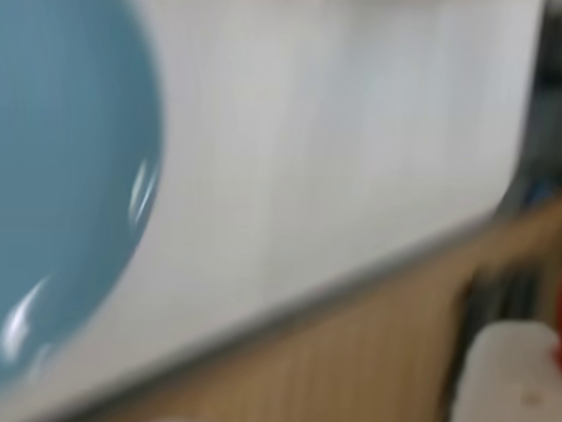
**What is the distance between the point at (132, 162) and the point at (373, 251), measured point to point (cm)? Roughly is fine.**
22 centimetres

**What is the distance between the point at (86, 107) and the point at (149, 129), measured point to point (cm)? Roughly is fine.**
3 centimetres

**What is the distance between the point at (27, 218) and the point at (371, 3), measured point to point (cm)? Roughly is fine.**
22 centimetres

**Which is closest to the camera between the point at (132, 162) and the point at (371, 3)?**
the point at (132, 162)

